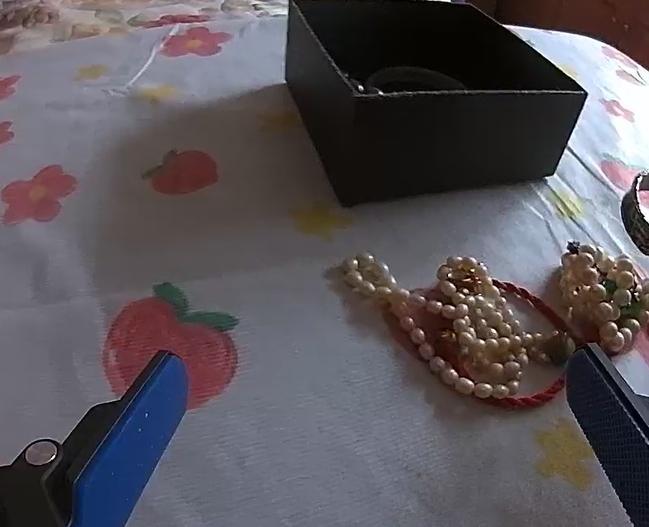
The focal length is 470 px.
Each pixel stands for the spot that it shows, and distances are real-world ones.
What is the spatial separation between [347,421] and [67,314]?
0.111 meters

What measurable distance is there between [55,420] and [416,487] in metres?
0.118

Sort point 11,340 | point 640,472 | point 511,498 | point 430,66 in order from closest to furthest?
point 640,472
point 511,498
point 11,340
point 430,66

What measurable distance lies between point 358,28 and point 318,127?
0.090m

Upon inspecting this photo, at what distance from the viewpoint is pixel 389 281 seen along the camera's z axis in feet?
0.593

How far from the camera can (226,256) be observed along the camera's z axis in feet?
0.614

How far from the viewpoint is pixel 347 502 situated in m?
0.127

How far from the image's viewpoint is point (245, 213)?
20.4 cm

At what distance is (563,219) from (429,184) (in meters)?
0.074

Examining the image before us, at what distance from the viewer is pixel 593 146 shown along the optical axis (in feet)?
0.881

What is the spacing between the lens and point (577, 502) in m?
0.125

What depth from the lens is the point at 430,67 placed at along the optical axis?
0.966 feet

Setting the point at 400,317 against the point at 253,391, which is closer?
the point at 253,391

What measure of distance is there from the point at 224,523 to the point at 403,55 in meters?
0.280

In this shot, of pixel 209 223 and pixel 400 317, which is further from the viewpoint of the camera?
pixel 209 223

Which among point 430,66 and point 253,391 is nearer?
point 253,391

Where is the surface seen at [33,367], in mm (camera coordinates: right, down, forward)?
(-106, 39, 145)

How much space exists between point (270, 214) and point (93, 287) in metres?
0.082

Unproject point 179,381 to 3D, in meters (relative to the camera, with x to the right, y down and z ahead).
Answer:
(-0.036, 0.029, 0.110)

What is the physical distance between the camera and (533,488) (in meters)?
0.130

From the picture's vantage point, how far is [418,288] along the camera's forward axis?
0.183 m

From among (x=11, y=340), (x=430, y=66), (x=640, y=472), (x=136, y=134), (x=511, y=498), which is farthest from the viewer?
(x=430, y=66)

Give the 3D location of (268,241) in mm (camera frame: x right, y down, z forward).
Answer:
(-23, -9, 194)
